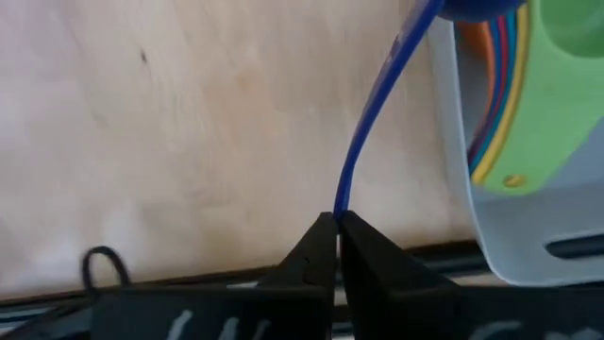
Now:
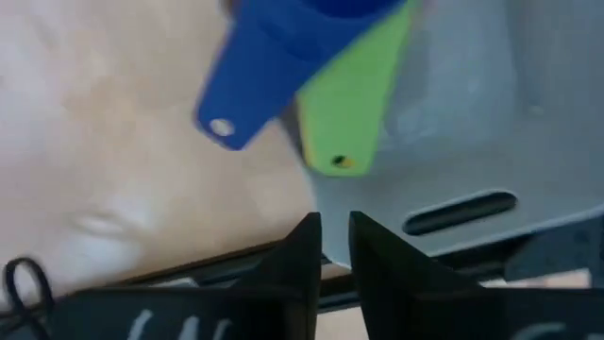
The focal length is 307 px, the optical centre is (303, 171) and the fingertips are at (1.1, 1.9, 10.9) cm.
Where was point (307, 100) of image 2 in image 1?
[516, 120]
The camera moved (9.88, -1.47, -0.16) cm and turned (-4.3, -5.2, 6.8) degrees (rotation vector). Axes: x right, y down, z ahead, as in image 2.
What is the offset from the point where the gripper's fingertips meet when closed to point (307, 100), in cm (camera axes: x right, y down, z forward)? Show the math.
Same point in image 1: (516, 120)
Lens distortion: small
Corrected for the turn = (516, 120) rotated by (4.3, 5.2, -6.8) degrees = (555, 62)
Disparity in x = 555 - 307 = 248 px
Pixels from centre = 555 - 303 = 252 px
Depth = (focal length × move right - pixels from centre × move ahead) / disparity = (307 × 9.88 - 252 × (-0.16)) / 248 = (3033.16 - (-40.32)) / 248 = 3073.48 / 248 = 12.4 cm
Right of the camera = (x - centre x) × depth / focal length = (307 - 303) × 12.4 / 307 = 0.2 cm
Down from the camera = (y - centre y) × depth / focal length = (100 - 171) × 12.4 / 307 = -2.9 cm
Offset = (right, down, depth) - fingertips = (0.2, -2.9, 12.4) - (1.1, 1.9, 10.9) = (-0.9, -4.8, 1.5) cm
Is that point where the fingertips would close? no
